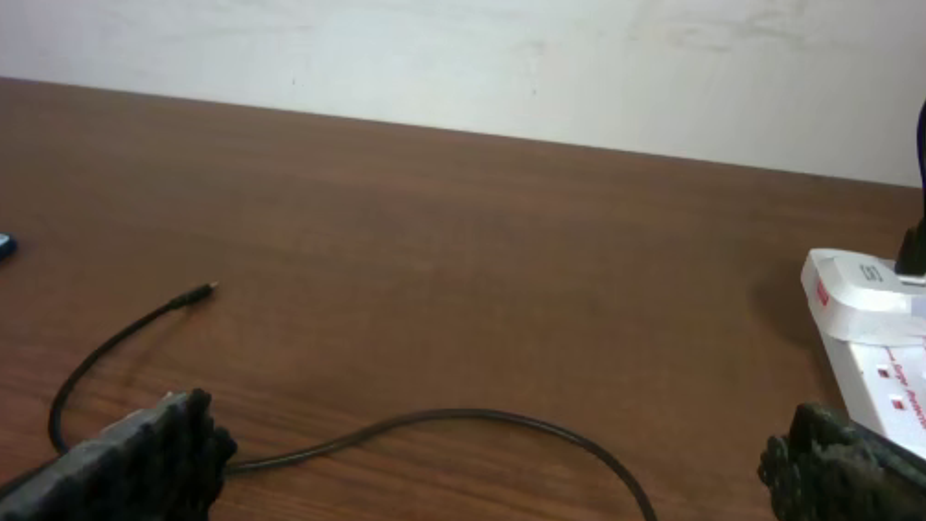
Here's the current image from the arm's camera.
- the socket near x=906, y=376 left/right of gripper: Right
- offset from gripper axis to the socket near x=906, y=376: Right by 8.3 in, down by 5.5 in
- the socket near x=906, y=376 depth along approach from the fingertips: 6.9 in
